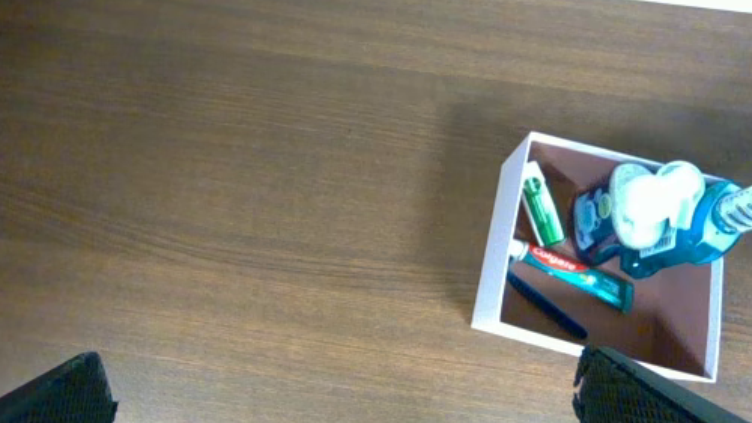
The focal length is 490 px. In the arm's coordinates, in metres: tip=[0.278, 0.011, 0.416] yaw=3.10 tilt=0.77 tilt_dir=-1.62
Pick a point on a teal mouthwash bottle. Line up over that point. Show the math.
Teal mouthwash bottle: pixel (734, 209)
Going straight down, the gripper lands at: (348, 364)
Gap right in the picture ≈ 0.301 m
Gap up in the picture ≈ 0.116 m
Picture right, in the arm's axes = (cos(yaw), sin(yaw)) = (cos(3.10), sin(3.10)) = (-0.999, 0.042)
Picture up, in the arm's axes = (-sin(yaw), cos(yaw)) = (-0.042, -0.999)
Move = gap right × picture right + gap up × picture up = 0.301 × (-0.999, 0.042) + 0.116 × (-0.042, -0.999) = (-0.306, -0.103) m
Target = tip + move = (0.278, 0.011) + (-0.306, -0.103) = (-0.028, -0.092) m
Length of the move = √((-0.306)² + (-0.103)²) = 0.323 m
Already lined up (within 0.02 m)? 0.323 ≥ 0.02, so no
